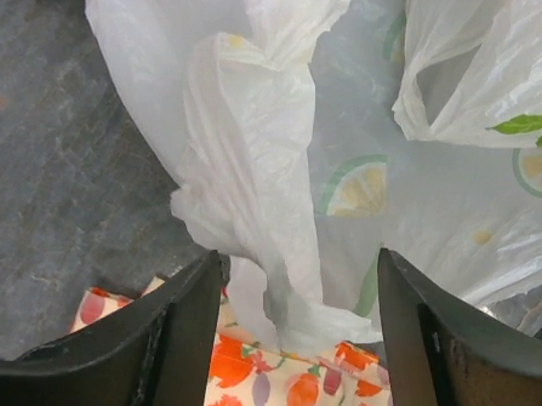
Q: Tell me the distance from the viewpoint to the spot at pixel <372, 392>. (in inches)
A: 14.3 inches
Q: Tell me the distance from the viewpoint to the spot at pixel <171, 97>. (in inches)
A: 12.5 inches
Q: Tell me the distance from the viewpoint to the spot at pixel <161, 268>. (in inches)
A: 14.9 inches
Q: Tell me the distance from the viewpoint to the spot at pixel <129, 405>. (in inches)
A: 2.9 inches
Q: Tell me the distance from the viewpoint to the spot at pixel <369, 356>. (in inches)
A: 14.8 inches
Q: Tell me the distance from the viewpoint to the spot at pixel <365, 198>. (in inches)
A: 15.2 inches
